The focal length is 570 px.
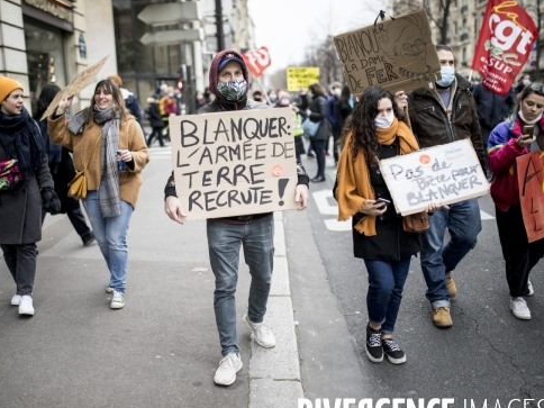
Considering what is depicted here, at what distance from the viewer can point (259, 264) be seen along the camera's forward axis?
3594mm

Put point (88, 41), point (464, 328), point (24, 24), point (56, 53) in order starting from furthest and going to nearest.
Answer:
point (88, 41) → point (56, 53) → point (24, 24) → point (464, 328)

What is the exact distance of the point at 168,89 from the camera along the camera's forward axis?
65.9 ft

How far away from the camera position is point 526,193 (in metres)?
4.08

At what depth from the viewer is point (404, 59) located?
433 centimetres

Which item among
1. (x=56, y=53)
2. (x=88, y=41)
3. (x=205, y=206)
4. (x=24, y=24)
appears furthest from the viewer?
(x=88, y=41)

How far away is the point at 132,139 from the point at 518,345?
10.9 ft

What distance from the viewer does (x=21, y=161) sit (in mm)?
4361

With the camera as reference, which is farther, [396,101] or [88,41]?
[88,41]

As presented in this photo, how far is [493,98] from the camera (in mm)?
7947

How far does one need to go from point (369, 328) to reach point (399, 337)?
1.53 feet

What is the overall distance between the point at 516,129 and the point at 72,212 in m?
4.57

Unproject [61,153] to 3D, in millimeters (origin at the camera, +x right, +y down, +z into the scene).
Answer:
(-2304, -553, 6129)

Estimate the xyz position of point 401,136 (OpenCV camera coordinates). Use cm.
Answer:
(81, -42, 359)

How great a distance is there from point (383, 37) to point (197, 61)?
3664 cm

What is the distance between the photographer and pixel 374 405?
333cm

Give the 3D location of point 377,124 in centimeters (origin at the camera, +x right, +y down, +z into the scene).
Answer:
(65, -49, 352)

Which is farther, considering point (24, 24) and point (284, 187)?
point (24, 24)

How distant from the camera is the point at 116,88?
4556 millimetres

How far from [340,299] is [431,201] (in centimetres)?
179

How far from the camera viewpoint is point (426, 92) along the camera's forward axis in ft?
14.2

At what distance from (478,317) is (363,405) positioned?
1.64 m
